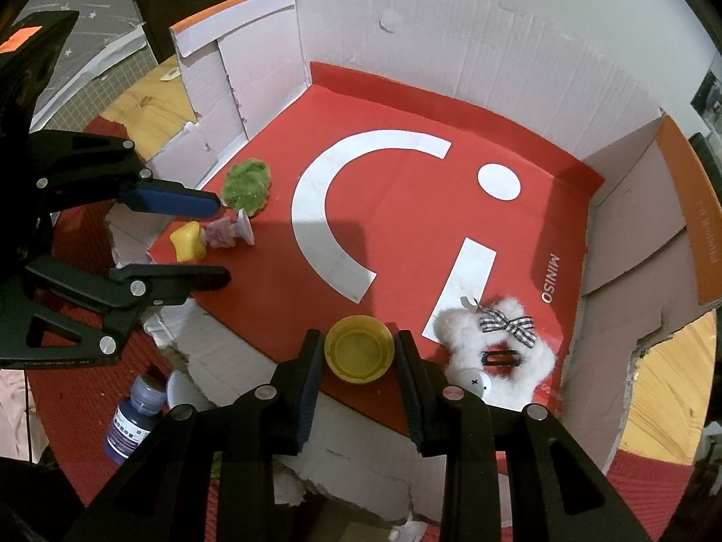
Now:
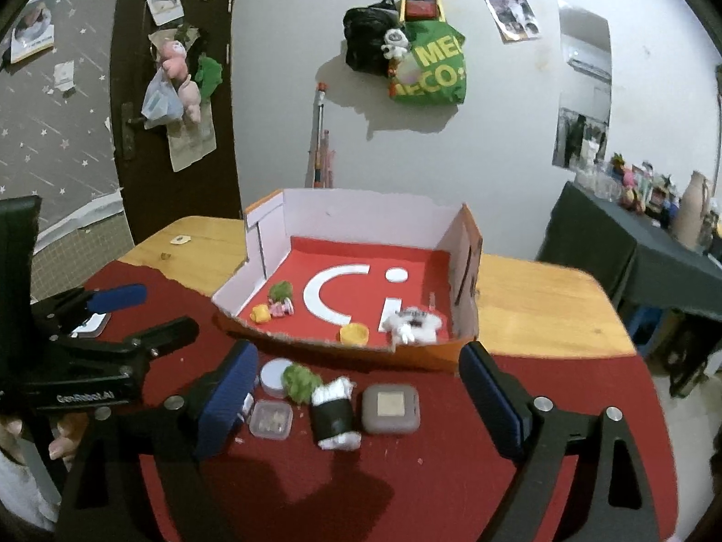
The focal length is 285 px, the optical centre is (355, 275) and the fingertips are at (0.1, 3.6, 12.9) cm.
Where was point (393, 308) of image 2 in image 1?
[471, 277]
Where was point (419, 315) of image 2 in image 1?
[517, 334]
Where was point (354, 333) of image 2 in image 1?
[357, 354]
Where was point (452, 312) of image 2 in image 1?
[575, 319]
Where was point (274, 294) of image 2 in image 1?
[227, 192]
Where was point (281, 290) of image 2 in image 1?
[239, 186]
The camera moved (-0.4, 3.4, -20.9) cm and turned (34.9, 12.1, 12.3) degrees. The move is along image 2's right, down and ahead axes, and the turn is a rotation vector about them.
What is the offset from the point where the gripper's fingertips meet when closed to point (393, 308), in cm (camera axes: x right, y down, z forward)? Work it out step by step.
Match in image 1: (471, 277)
Lens distortion: small
Without the rotation = (471, 277) rotated by (-34.9, -12.1, -12.3) degrees = (437, 444)
Shift in y = 444 − 308 = 136 px
Pixels from centre = 444 − 275 = 169 px
Depth = (focal length × move down − pixels from centre × move ahead) ÷ shift = (285 × 3.4 − 169 × (-20.9)) ÷ 136 = (969 − (-3532.1)) ÷ 136 = 4501.1 ÷ 136 = 33.1 cm
Right of the camera = (x − centre x) × depth ÷ focal length = (393 − 355) × 33.1 ÷ 285 = 4.4 cm
Down from the camera = (y − centre y) × depth ÷ focal length = (308 − 275) × 33.1 ÷ 285 = 3.8 cm
From the fingertips = (right, down, depth) − fingertips = (4.4, 3.8, 33.1) − (0.1, 3.6, 12.9) = (4.3, 0.2, 20.2) cm
If I closed now, would that point be between the fingertips? no
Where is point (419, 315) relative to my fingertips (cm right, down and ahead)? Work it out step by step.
Match in image 1: (517, 334)
Lens distortion: noticeable, but triangulation still works here
Without the rotation = (517, 334) rotated by (-34.9, -12.1, -12.3) degrees = (514, 505)
Shift in y = 505 − 315 = 190 px
Pixels from centre = 505 − 275 = 230 px
Depth = (focal length × move down − pixels from centre × move ahead) ÷ shift = (285 × 3.4 − 230 × (-20.9)) ÷ 190 = (969 − (-4807)) ÷ 190 = 5776 ÷ 190 = 30.4 cm
Right of the camera ≈ 7.0 cm
Down from the camera ≈ 4.3 cm
From the fingertips = (right, down, depth) − fingertips = (7.0, 4.3, 30.4) − (0.1, 3.6, 12.9) = (6.9, 0.7, 17.5) cm
If I closed now, would that point be between the fingertips? no
